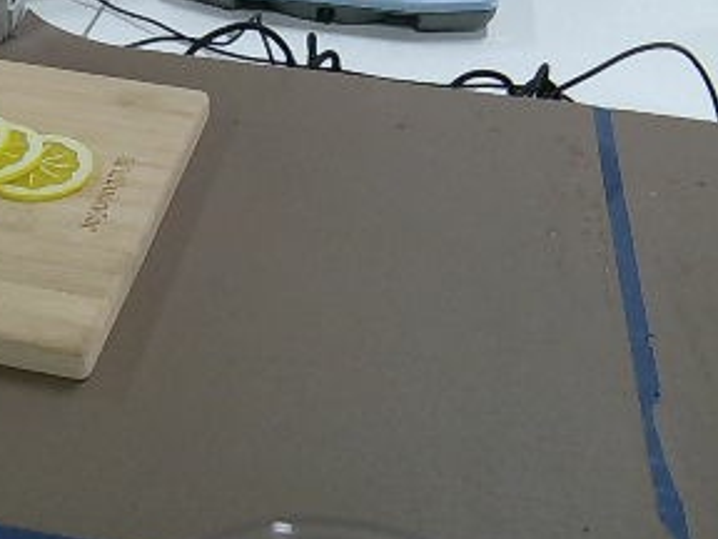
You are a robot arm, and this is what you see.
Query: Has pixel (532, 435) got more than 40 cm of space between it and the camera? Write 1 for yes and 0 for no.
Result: 1
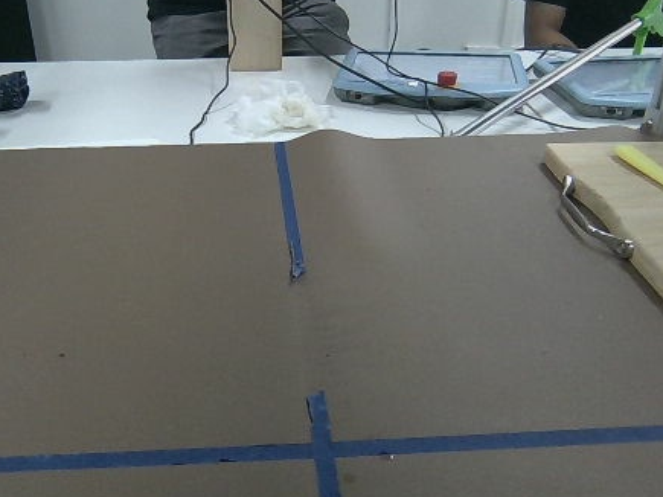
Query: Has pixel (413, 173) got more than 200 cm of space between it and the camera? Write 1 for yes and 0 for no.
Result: 0
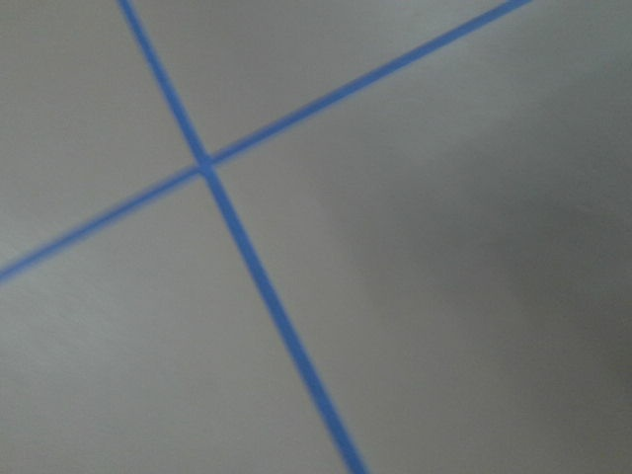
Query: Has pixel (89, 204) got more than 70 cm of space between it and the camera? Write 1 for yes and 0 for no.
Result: 0
